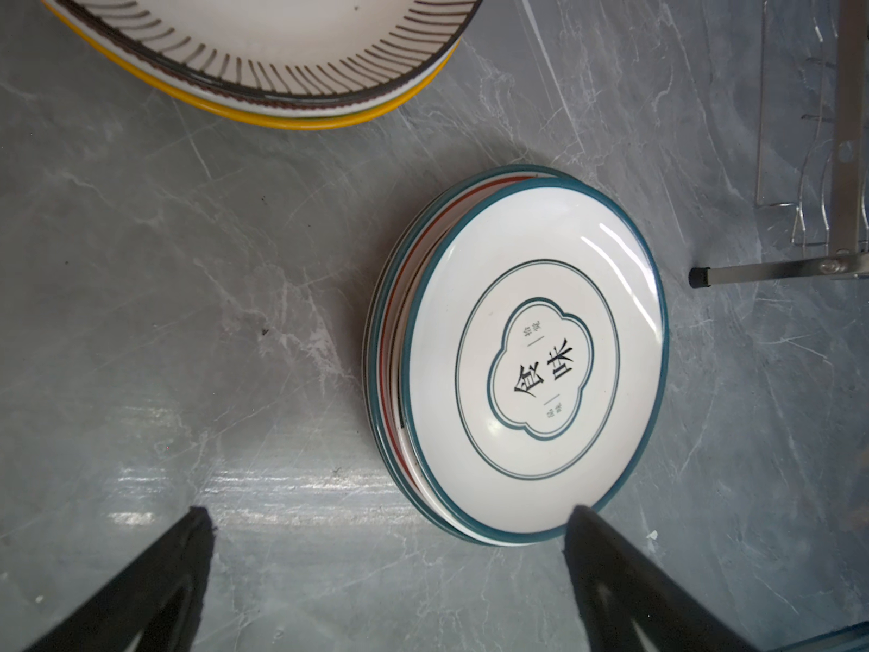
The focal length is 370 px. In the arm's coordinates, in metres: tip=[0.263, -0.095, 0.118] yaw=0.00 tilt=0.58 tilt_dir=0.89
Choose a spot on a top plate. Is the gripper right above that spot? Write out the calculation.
Top plate: at (319, 52)
Spot straight below the gripper: (317, 417)
Offset right in the image ≈ -0.004 m
Offset up in the image ≈ 0.155 m
Image right, in the arm's axes = (cos(yaw), sin(yaw)) = (cos(0.00), sin(0.00)) = (1.000, 0.000)
Image up, in the arm's axes = (-sin(yaw), cos(yaw)) = (0.000, 1.000)
Move = offset right × image right + offset up × image up = -0.004 × (1.000, 0.000) + 0.155 × (0.000, 1.000) = (-0.004, 0.155) m
Goal = tip + move = (0.263, -0.095) + (-0.004, 0.155) = (0.259, 0.060) m
Length of the move = √((-0.004)² + 0.155²) = 0.155 m
Lined up (within 0.02 m)? 0.155 ≥ 0.02, so no
